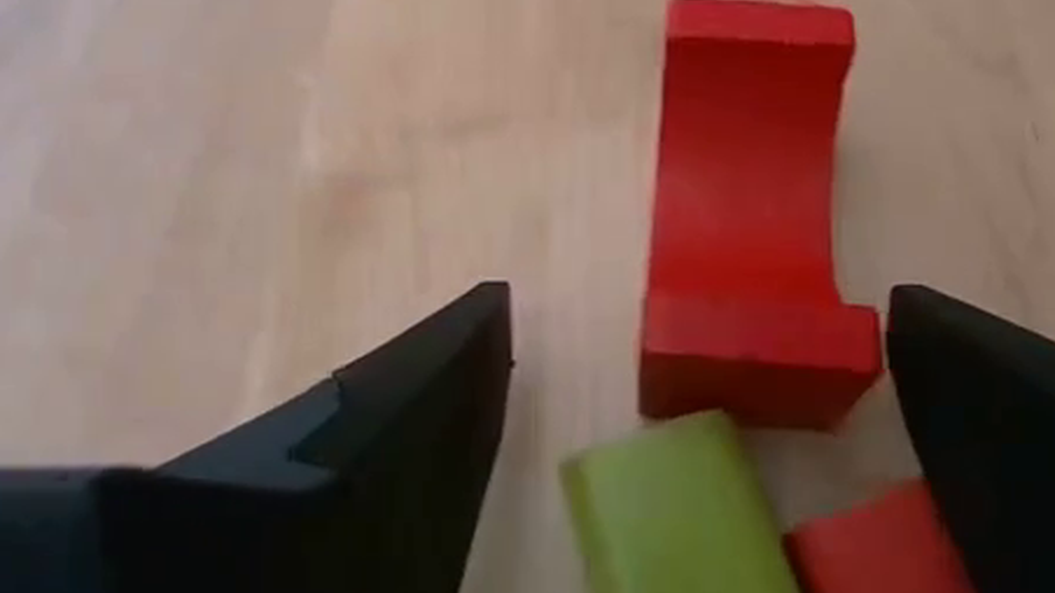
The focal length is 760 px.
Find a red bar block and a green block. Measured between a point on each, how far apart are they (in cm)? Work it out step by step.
Red bar block: pixel (759, 351), depth ~ 9.7 cm
Green block: pixel (671, 517), depth ~ 9.7 cm
Offset in the image plane ~ 2.4 cm
Depth offset = 9.7 - 9.7 = 0.0 cm
Total distance = sqrt(offset in the image plane**2 + depth offset**2) = sqrt(2.4**2 + 0.0**2) = 2.4 cm
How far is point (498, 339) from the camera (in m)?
0.093
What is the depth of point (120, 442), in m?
0.114
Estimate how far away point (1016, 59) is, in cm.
15.3
